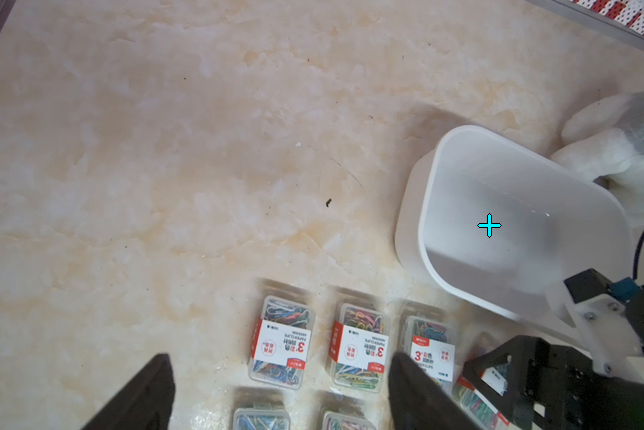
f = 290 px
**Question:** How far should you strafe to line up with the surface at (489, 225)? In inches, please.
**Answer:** right 10.1 inches

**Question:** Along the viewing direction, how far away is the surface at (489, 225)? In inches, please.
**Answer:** around 14.0 inches

